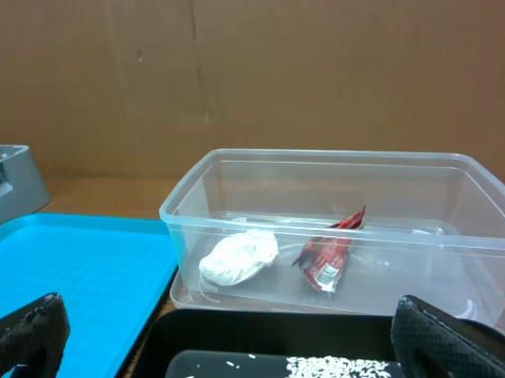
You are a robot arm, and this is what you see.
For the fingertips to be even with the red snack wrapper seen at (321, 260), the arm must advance 17.7 centimeters.
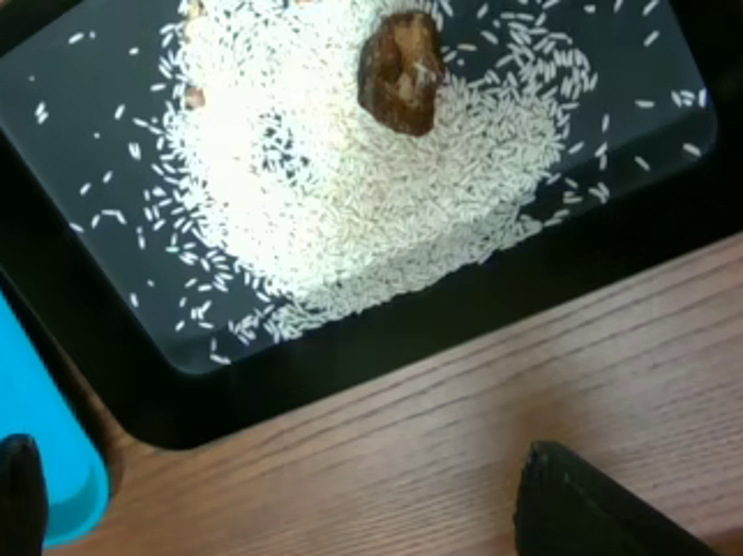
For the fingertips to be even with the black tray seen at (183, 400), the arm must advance 20.0 centimeters.
